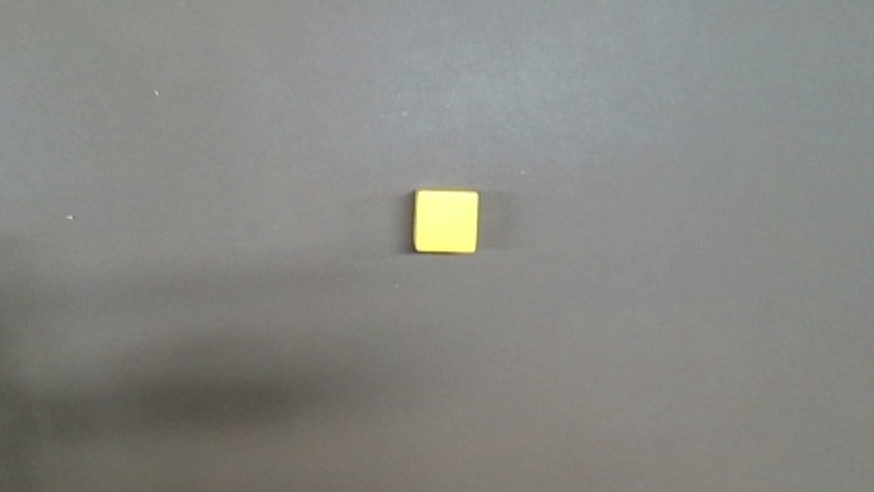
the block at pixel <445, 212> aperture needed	2 inches
